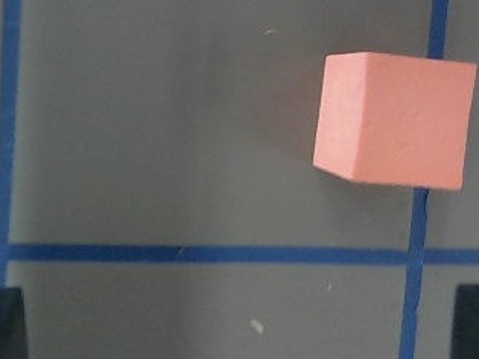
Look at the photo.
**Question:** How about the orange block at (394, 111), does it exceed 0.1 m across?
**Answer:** no

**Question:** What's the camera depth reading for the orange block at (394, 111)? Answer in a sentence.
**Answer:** The camera sees the orange block at (394, 111) at a depth of 0.346 m.

